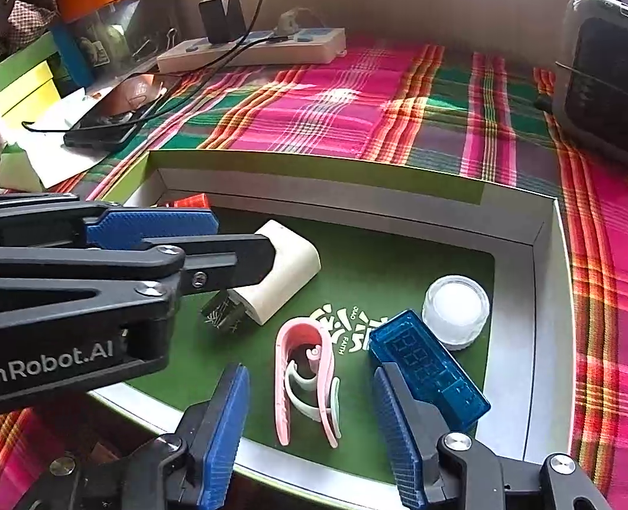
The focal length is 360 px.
### What is the distance between the spot at pixel [213, 240] and the spot at pixel [400, 122], measured point to point? I need it in cm. Use a full sentence.
The spot at pixel [213, 240] and the spot at pixel [400, 122] are 20.7 centimetres apart.

### What is the distance between the spot at pixel [437, 506] and the spot at pixel [561, 283], measured point to point? I need it in cm. Use a full sentence.
The spot at pixel [437, 506] and the spot at pixel [561, 283] are 10.7 centimetres apart.

### What is the distance between the spot at pixel [239, 83] and the spot at pixel [359, 195], measured point to point? I need it in cm. Use a full sentence.
The spot at pixel [239, 83] and the spot at pixel [359, 195] are 25.3 centimetres apart.

### How far back from the lens is the spot at pixel [239, 83]? I need it in cm. Use a full sentence.
The camera's distance to the spot at pixel [239, 83] comes out to 35.8 centimetres.

### quick q: the spot at pixel [359, 195] farther from cam than the spot at pixel [561, 283]? Return a boolean.
true

### Checking: how far is the spot at pixel [213, 240] from my camera right now? I need it in cm. Use a full sentence.
The distance from the camera to the spot at pixel [213, 240] is 11.5 centimetres.

### From where this photo was taken, how far away is the spot at pixel [400, 122]? I need it in cm. Use a full sentence.
The depth of the spot at pixel [400, 122] is 26.6 centimetres.

### Which has the larger depth value, the spot at pixel [187, 392] or the spot at pixel [437, 506]? Use a full sentence.
Comparing how far the spot at pixel [187, 392] and the spot at pixel [437, 506] are from the camera, the farther is the spot at pixel [187, 392].

